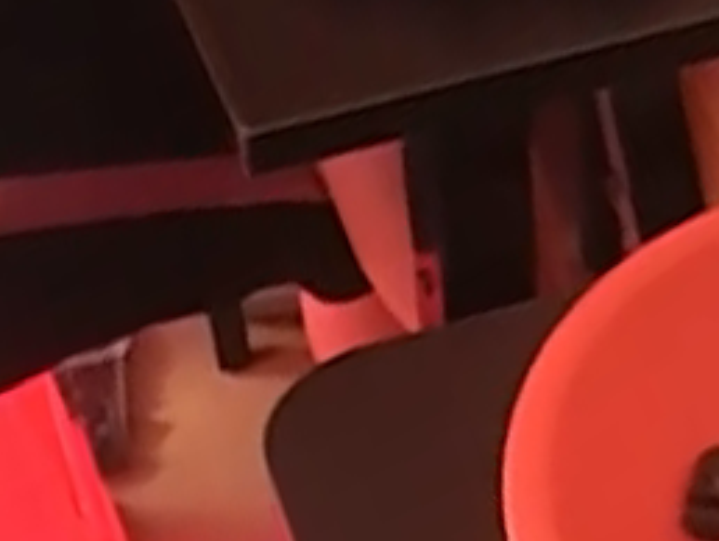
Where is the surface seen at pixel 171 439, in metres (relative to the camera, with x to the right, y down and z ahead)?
(-0.160, 0.143, 1.500)

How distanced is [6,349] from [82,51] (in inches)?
15.41

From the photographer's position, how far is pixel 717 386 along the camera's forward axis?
0.373 m

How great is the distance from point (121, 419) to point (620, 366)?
1.182 metres

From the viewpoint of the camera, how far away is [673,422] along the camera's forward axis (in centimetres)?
36.4

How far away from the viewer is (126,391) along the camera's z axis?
4.946 ft

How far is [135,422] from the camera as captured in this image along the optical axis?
1516 millimetres

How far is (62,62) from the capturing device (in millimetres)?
1226

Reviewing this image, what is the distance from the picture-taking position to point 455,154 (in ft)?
1.699

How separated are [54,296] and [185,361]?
2.119 ft

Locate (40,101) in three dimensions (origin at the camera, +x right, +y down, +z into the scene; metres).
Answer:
(-0.225, -0.119, 1.233)

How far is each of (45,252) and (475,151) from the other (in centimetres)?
39.6

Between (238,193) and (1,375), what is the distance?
0.153m

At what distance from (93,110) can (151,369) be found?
306 mm

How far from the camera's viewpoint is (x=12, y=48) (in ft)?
3.928

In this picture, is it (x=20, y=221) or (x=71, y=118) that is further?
(x=71, y=118)

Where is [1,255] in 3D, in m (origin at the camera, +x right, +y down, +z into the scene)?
(-0.173, -0.007, 0.847)

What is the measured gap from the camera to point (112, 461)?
1538 millimetres

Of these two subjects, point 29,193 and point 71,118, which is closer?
point 29,193

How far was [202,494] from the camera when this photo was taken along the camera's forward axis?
4.732 ft
